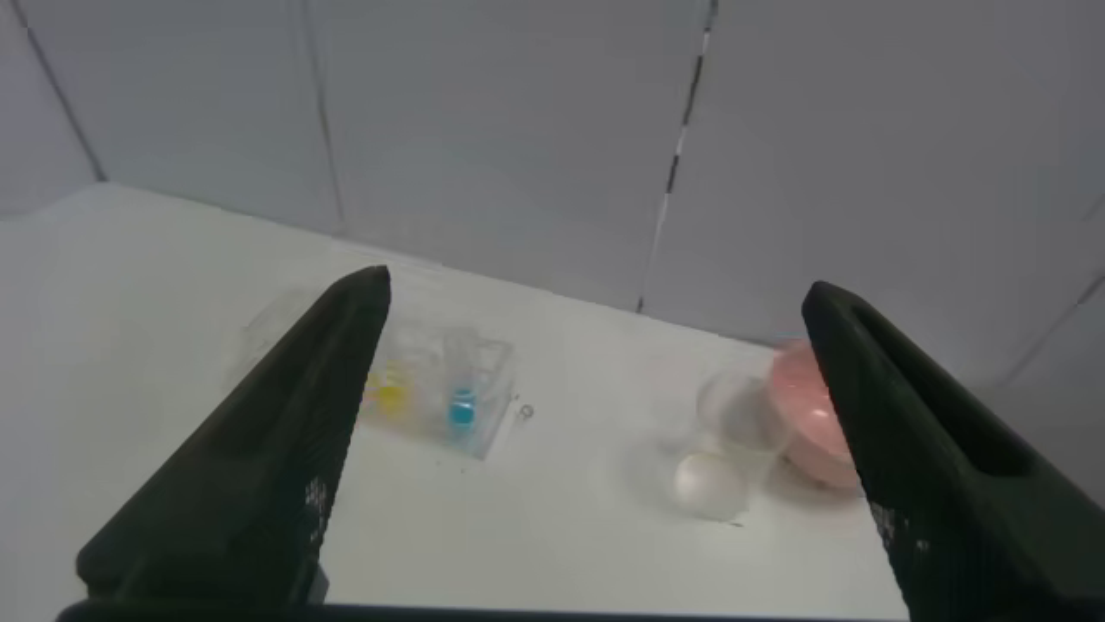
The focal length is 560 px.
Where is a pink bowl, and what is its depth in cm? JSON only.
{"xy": [819, 455], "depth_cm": 46.7}
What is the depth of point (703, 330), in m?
0.671
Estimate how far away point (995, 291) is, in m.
0.545
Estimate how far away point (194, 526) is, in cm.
6.9
